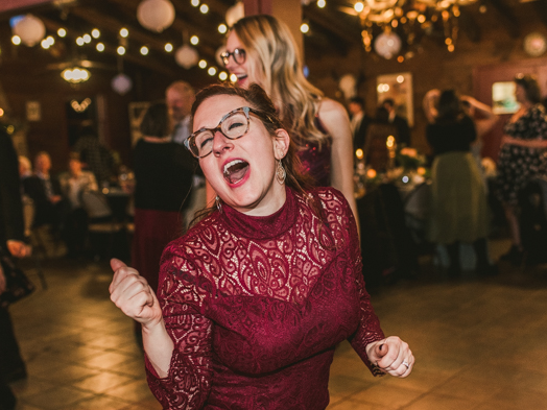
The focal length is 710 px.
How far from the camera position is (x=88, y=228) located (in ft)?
28.0

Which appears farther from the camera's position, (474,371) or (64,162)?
(64,162)

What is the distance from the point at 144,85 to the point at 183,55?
20.8 feet

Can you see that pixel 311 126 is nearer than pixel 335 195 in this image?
No

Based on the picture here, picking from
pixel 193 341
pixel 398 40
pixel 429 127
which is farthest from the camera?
pixel 398 40

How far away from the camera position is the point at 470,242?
6.38 m

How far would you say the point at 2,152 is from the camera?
366cm

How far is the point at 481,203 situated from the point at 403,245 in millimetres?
778

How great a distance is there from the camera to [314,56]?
13.4 meters

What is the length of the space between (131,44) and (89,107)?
1696mm

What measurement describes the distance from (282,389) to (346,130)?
1.35 meters

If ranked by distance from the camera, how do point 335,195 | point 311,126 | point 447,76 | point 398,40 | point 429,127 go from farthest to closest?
point 447,76 → point 398,40 → point 429,127 → point 311,126 → point 335,195

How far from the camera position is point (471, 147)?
21.7ft

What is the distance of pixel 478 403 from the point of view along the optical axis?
3.40 m

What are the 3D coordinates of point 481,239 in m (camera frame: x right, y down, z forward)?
(1.88, 0.31, 6.42)

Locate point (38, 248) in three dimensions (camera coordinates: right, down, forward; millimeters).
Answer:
(-2894, 539, 8648)

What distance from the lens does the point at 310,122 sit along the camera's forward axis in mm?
2474

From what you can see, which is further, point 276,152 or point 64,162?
point 64,162

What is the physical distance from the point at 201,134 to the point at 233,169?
0.10 meters

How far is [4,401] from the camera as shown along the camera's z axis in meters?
3.51

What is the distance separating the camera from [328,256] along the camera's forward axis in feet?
4.87

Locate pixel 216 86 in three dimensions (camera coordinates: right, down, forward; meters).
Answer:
(-0.12, -0.25, 1.51)

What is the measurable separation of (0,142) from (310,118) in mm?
1941
